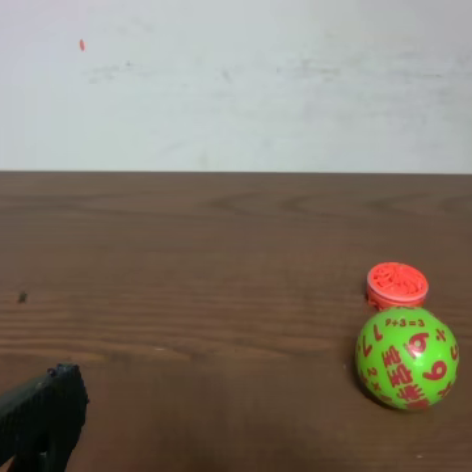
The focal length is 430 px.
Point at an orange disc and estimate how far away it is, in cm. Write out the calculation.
Pixel: (397, 282)
Edges: (367, 285), (428, 285)
Size in the image = 428 - 367 = 61 px
Actual size ≈ 5.1 cm
Distance from the camera = focal length · actual size / size in the image = 430 · 5.1 / 61 = 36.0 cm
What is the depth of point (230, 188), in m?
0.573
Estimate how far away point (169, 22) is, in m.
0.512
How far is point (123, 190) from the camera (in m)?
0.558
